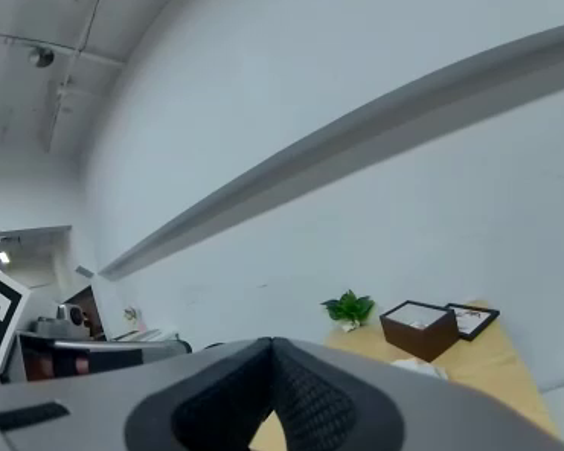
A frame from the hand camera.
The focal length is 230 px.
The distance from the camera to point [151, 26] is 1333 mm.
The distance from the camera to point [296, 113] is 801 mm.
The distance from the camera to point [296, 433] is 76 mm.
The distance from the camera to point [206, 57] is 1026 mm.
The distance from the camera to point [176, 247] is 1525 mm.
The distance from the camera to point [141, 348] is 141 mm.
